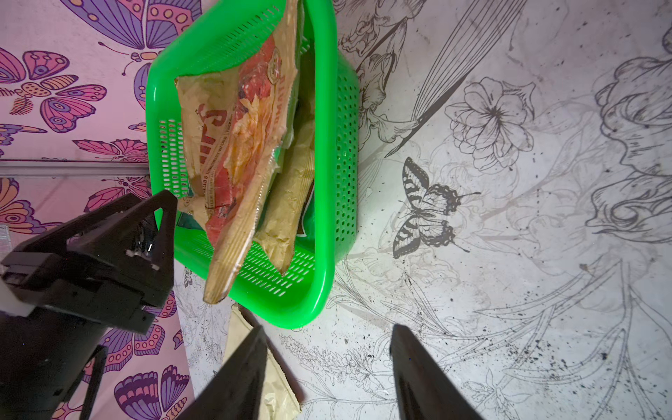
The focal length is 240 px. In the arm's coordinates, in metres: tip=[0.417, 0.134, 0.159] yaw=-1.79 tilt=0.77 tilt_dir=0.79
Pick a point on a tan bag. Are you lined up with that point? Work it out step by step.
Tan bag: at (291, 189)
Where the gripper would land, going straight down: (438, 255)
Gap right in the picture ≈ -0.126 m
Gap up in the picture ≈ 0.054 m
Picture right, in the arm's axes = (cos(yaw), sin(yaw)) = (cos(-1.79), sin(-1.79)) = (-0.217, -0.976)
Picture up, in the arm's axes = (-sin(yaw), cos(yaw)) = (0.976, -0.217)
Move = gap right × picture right + gap up × picture up = -0.126 × (-0.217, -0.976) + 0.054 × (0.976, -0.217) = (0.080, 0.111) m
New position = tip + move = (0.417, 0.134) + (0.080, 0.111) = (0.497, 0.245) m
Length of the move = √(0.080² + 0.111²) = 0.137 m
Lined up (within 0.02 m)? 0.137 ≥ 0.02, so no
